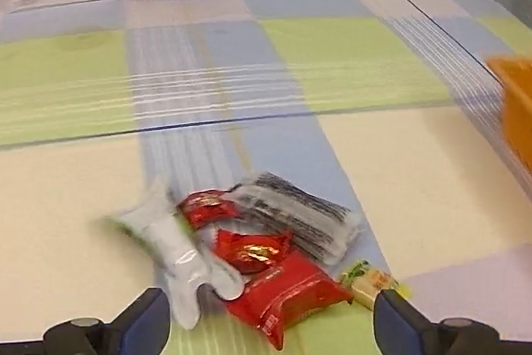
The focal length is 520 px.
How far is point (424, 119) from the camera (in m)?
0.45
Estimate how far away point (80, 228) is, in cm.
32.9
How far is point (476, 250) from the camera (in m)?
0.34
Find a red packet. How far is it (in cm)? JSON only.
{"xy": [296, 286], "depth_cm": 27.5}
